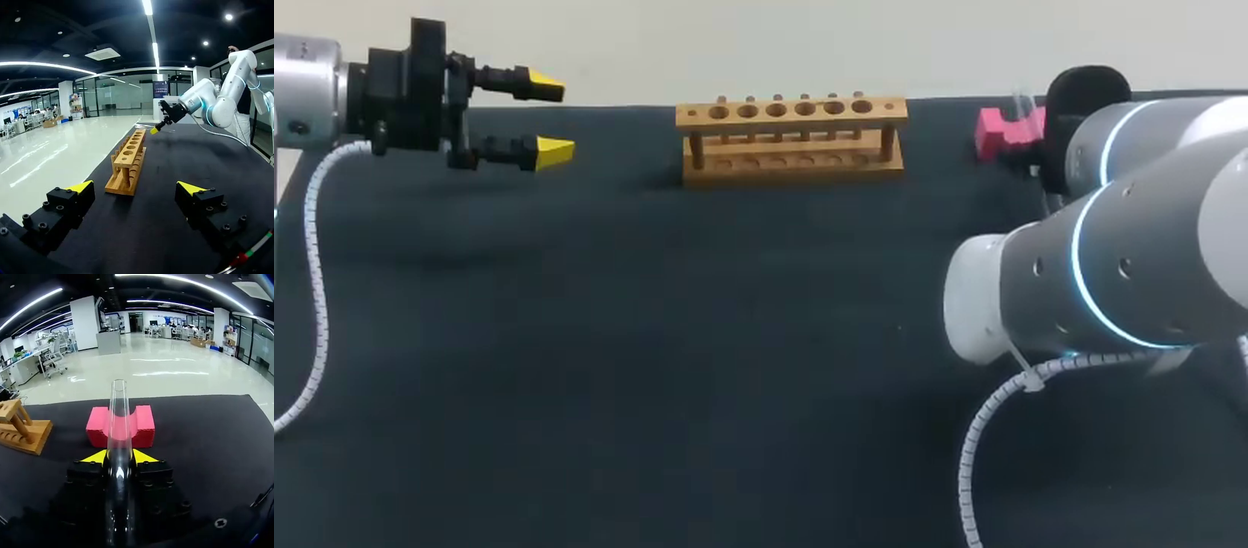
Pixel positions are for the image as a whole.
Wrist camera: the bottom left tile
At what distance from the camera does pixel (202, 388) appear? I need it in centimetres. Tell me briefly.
Pixel (202, 388) appears at a camera distance of 189.4 centimetres.

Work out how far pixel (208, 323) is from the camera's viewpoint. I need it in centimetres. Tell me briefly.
Pixel (208, 323) appears at a camera distance of 405.1 centimetres.

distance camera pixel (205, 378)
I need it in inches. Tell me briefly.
The camera sees pixel (205, 378) at a depth of 87.0 inches.

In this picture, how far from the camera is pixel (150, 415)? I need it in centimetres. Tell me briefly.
Measured from the camera, pixel (150, 415) is 14.6 centimetres away.

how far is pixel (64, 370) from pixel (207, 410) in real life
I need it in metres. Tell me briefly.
Between pixel (207, 410) and pixel (64, 370), the distance is 3.307 metres.

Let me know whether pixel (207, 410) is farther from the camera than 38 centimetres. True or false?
False.

